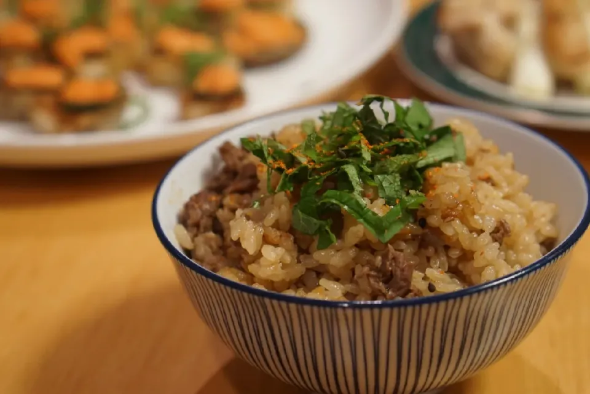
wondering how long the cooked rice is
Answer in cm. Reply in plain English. Approximately 9.7 cm.
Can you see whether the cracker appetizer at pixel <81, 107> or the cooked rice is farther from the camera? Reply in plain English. The cracker appetizer is the farther one.
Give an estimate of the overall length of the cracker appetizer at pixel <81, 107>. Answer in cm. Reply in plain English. I make the cracker appetizer at pixel <81, 107> about 4.4 cm.
